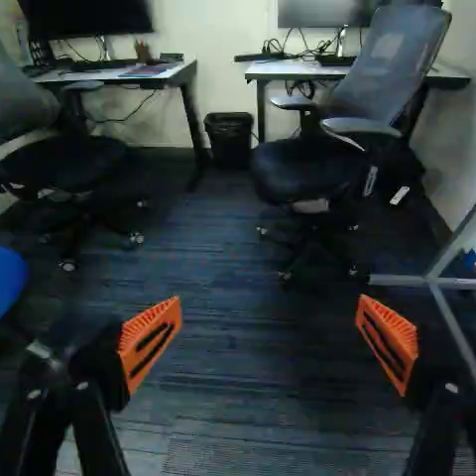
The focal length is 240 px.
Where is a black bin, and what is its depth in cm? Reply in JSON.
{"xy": [230, 138], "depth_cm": 183.7}
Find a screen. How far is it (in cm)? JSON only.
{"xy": [86, 16], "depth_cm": 140.7}
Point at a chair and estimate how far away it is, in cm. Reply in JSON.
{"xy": [57, 164], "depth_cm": 108.8}
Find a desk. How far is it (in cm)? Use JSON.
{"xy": [120, 72], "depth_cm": 140.2}
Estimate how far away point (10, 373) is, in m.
0.92
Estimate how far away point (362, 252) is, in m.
1.38
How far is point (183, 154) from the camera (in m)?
2.19
